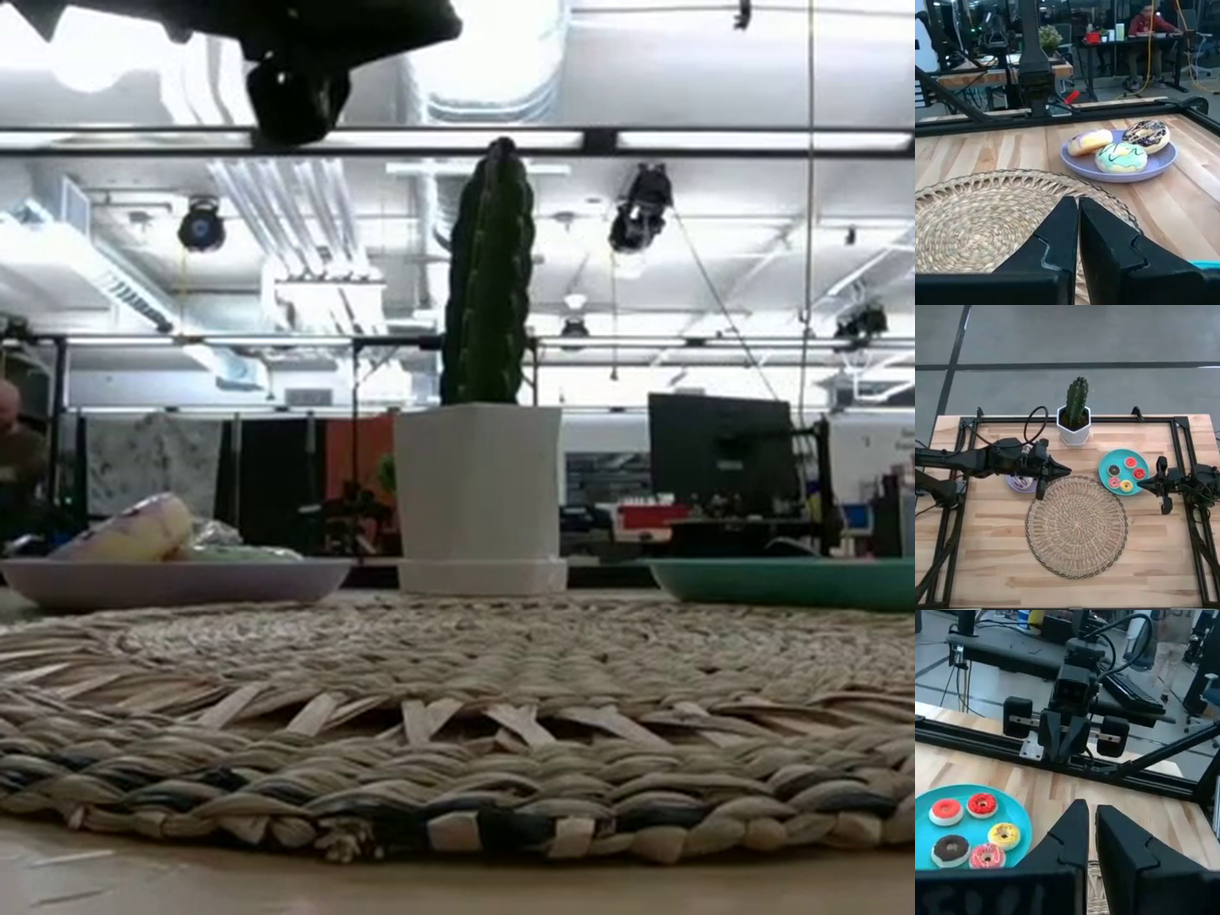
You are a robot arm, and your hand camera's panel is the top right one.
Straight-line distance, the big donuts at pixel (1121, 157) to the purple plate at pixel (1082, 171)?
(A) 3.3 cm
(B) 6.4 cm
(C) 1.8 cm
B
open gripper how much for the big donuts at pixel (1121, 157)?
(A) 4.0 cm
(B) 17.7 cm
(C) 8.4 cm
C
